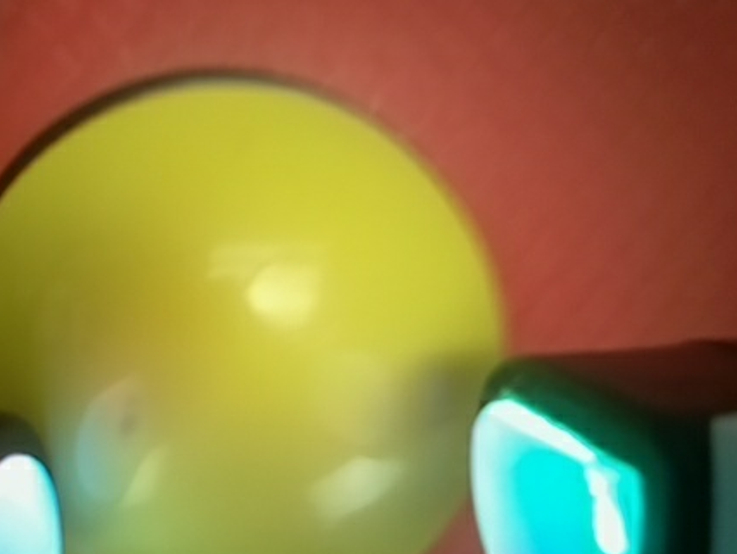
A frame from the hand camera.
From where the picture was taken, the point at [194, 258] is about 0.063 metres away.
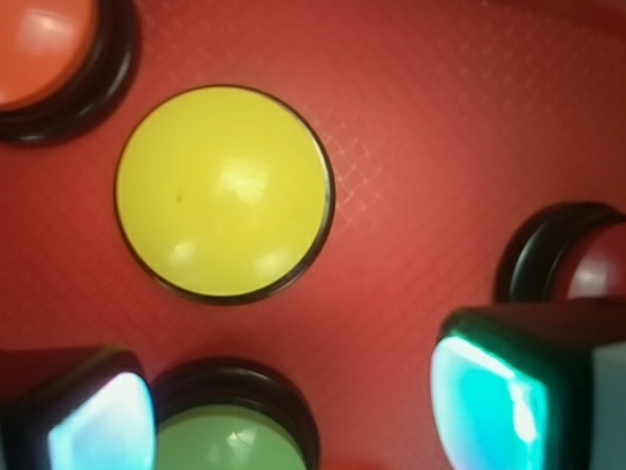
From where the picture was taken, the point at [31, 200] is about 0.139 metres away.
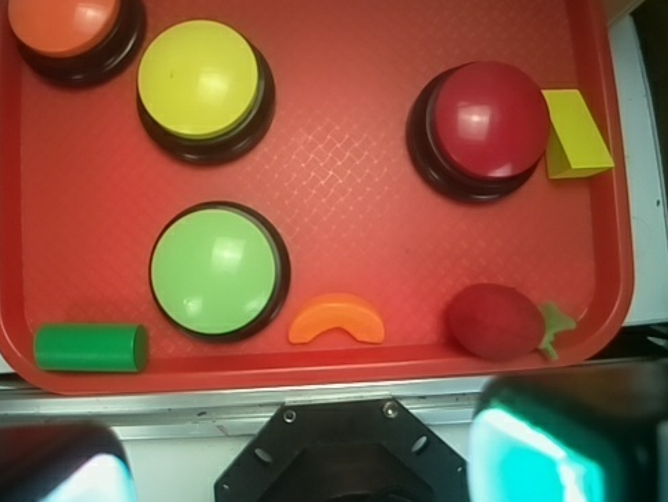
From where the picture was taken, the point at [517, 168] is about 0.269 metres away.
